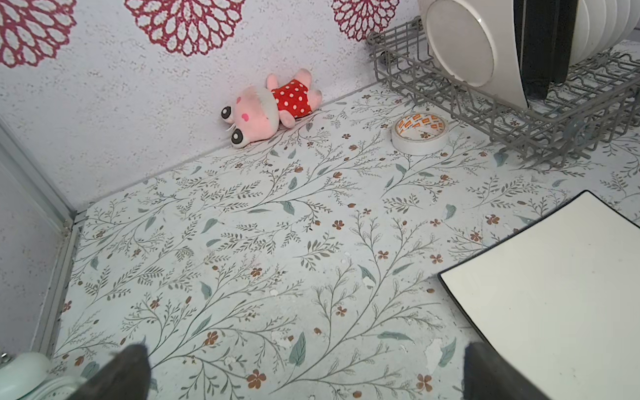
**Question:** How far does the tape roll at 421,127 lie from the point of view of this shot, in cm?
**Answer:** The depth is 56.9 centimetres.

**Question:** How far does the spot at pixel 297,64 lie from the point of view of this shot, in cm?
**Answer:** The depth is 71.7 centimetres.

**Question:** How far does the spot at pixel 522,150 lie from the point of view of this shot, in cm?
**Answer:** The depth is 50.7 centimetres.

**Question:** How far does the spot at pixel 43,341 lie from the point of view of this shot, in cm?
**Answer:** The depth is 44.9 centimetres.

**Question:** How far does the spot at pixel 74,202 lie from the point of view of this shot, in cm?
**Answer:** The depth is 67.6 centimetres.

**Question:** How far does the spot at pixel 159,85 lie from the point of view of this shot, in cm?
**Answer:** The depth is 62.4 centimetres.

